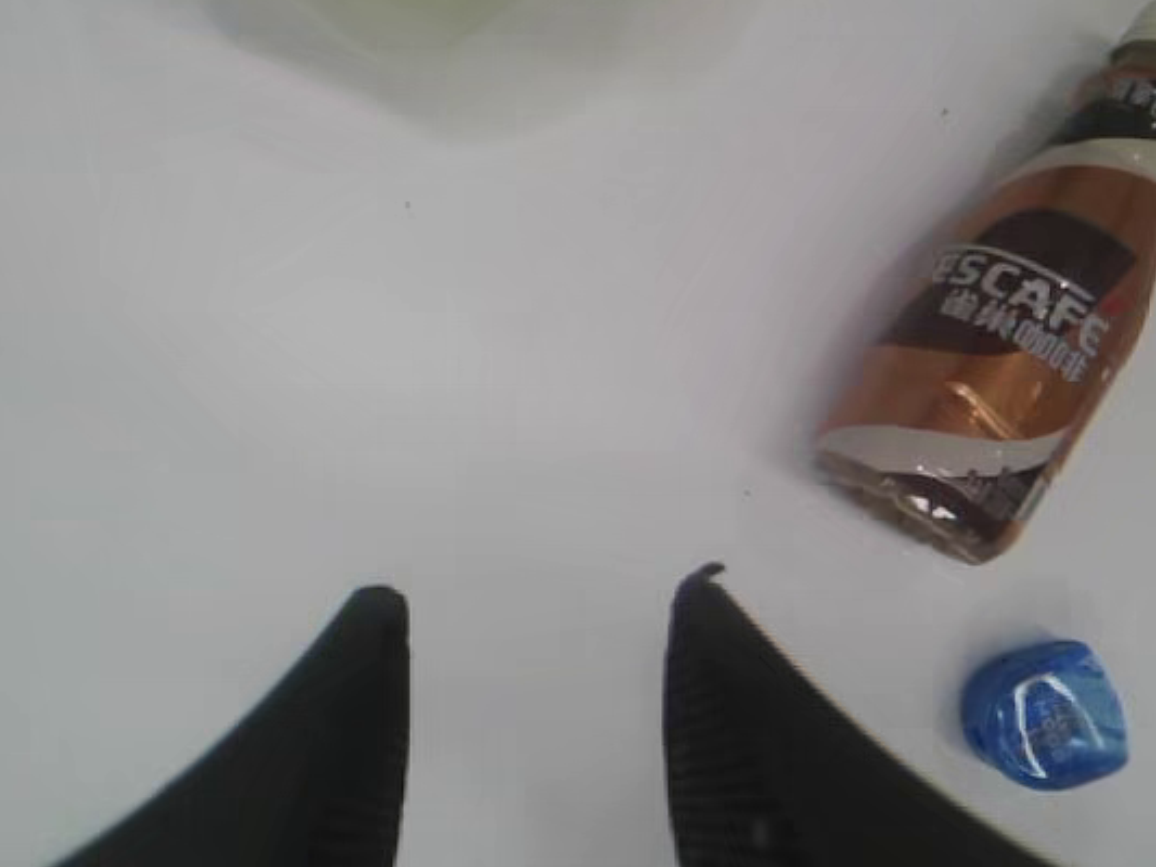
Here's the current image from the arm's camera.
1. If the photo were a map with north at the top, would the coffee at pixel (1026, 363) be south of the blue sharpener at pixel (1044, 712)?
no
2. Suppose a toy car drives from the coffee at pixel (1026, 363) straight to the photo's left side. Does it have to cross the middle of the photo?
yes
